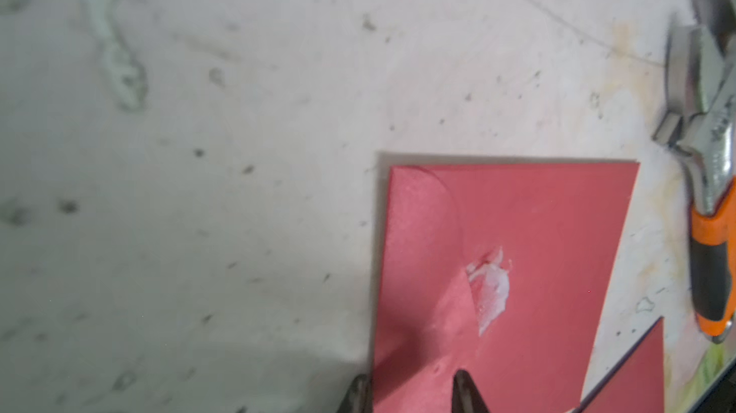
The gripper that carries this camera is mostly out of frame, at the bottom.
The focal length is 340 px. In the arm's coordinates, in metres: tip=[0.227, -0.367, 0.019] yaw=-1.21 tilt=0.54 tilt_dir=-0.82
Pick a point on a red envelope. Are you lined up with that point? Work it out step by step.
Red envelope: at (504, 236)
Spot straight below the gripper: (402, 377)
Error right in the image ≈ 0.037 m
Error up in the image ≈ 0.035 m
Image right, in the arm's axes = (cos(yaw), sin(yaw)) = (cos(-1.21), sin(-1.21)) = (0.353, -0.936)
Image up, in the arm's axes = (-sin(yaw), cos(yaw)) = (0.936, 0.353)
Move = error right × image right + error up × image up = 0.037 × (0.353, -0.936) + 0.035 × (0.936, 0.353) = (0.046, -0.022) m
Goal = tip + move = (0.227, -0.367) + (0.046, -0.022) = (0.273, -0.389) m
Length of the move = √(0.046² + (-0.022)²) = 0.051 m
Lined up (within 0.02 m)? 0.051 ≥ 0.02, so no
